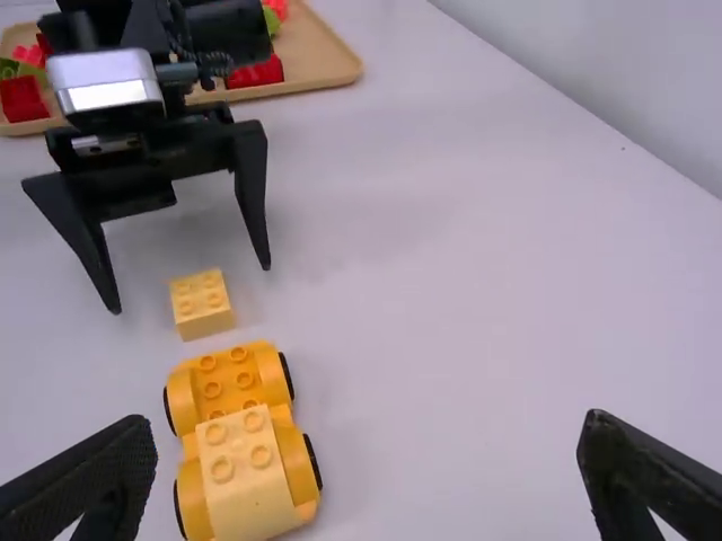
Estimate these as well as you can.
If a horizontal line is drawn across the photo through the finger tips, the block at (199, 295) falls above it.
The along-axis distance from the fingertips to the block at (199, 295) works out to 161 mm.
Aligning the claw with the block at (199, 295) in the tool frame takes 99 mm left and 53 mm down.
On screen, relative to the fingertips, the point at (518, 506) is lower.
